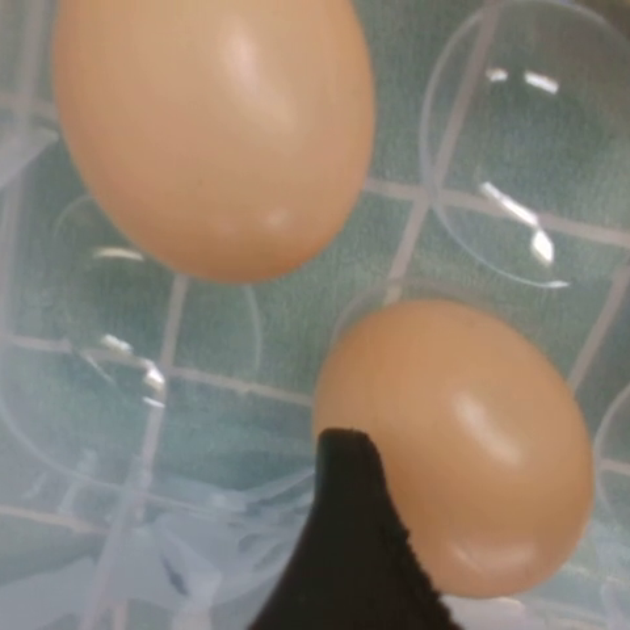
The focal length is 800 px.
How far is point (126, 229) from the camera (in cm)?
11.2
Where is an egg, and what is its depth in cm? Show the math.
Location: (217, 117)
Edge pixels: (66, 141), (373, 141)
Size in the image = 373 - 66 = 307 px
Physical size ≈ 4.1 cm
Depth = focal length · physical size / size in the image = 800 · 4.1 / 307 = 10.7 cm
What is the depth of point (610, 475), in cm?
16.7
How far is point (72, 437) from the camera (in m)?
0.18
